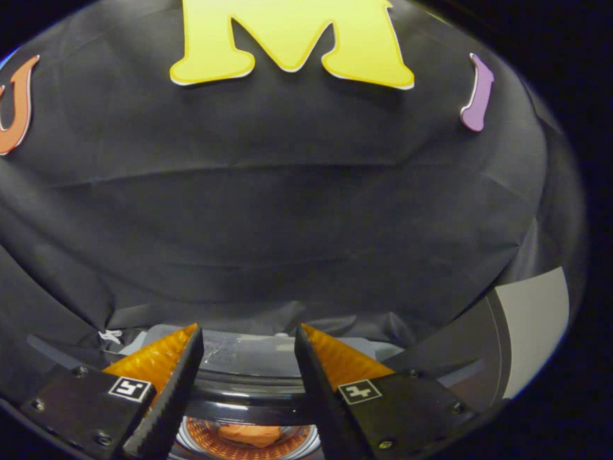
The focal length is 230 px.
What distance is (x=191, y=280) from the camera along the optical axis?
53.0 centimetres

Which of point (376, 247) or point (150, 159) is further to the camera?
point (376, 247)

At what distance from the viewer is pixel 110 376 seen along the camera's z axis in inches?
1.83

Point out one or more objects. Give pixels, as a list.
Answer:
- washing machine [249, 392]
- pale translucent panel [249, 354]
- grey panel [531, 322]

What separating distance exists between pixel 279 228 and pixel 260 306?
35.7cm

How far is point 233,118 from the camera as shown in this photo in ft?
0.934

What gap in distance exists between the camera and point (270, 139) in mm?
322

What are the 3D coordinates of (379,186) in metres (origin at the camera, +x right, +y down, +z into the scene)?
(0.147, -0.099, 0.426)

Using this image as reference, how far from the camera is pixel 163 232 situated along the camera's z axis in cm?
40.6

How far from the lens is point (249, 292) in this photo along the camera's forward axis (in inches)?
23.68

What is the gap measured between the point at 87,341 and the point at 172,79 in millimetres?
1260

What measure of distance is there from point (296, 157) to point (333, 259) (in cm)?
30.5

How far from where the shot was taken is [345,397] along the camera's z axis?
6.5cm

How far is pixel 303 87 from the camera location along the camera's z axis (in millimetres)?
268

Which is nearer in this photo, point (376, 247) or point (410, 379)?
point (410, 379)

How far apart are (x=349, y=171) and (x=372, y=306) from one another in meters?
0.619

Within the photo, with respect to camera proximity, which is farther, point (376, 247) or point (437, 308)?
point (437, 308)

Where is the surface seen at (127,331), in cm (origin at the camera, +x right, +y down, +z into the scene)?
(-75.5, 51.9, 65.9)
